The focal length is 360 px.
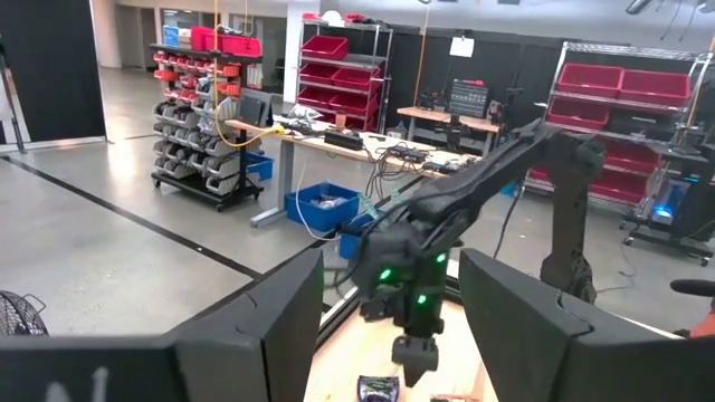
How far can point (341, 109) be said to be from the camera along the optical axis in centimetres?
527.2

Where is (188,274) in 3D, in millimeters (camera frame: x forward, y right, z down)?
(2215, -1061, 430)

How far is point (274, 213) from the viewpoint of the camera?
3.060 metres

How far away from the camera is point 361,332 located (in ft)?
2.199

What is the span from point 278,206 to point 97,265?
4.501 feet

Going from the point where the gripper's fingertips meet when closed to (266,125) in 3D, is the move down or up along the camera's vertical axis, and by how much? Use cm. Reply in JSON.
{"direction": "up", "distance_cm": 60.4}

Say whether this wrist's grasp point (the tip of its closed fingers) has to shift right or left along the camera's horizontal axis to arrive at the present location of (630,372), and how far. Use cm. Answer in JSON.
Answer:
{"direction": "right", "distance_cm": 2.5}

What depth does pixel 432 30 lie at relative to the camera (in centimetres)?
479.0

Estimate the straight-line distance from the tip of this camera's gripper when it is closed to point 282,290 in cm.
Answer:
4.2

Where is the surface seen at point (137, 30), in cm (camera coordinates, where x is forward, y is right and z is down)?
(634.3, -394.9, -308.2)

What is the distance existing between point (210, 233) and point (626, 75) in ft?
13.950

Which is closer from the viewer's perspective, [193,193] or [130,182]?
[193,193]

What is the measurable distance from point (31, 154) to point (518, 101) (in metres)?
5.502

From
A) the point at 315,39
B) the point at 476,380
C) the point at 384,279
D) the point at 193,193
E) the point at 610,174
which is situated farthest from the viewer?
the point at 315,39

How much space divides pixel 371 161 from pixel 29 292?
78.50 inches

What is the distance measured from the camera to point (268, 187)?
3.736m

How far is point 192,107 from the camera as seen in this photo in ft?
9.727

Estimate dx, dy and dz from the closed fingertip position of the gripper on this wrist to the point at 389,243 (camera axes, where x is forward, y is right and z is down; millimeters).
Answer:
(332, 25, 29)

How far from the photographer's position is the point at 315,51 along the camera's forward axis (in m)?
5.338

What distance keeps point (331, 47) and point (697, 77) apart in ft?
14.000

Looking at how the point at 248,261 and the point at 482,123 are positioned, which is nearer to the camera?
the point at 248,261

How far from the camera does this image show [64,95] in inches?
157.75

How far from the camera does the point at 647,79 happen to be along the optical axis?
11.738ft

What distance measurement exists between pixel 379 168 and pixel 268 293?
2166 millimetres

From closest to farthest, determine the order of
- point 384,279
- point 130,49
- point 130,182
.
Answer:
1. point 384,279
2. point 130,182
3. point 130,49

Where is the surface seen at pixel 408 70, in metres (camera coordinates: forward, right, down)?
(5.074, 0.672, -1.877)

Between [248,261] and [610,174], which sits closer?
[248,261]
